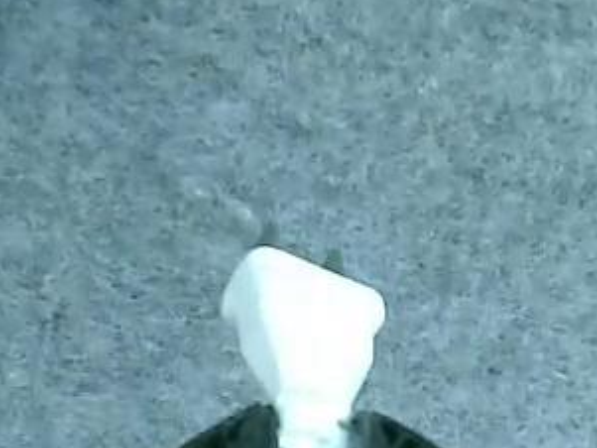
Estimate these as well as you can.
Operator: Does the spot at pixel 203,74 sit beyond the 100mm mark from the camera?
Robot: yes
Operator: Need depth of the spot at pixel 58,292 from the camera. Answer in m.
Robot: approximately 0.234m
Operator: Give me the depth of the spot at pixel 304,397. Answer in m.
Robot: approximately 0.133m
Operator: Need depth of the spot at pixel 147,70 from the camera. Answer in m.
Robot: approximately 0.227m
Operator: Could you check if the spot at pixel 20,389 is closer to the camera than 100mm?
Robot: no
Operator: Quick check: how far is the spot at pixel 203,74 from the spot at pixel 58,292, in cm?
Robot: approximately 6.7cm
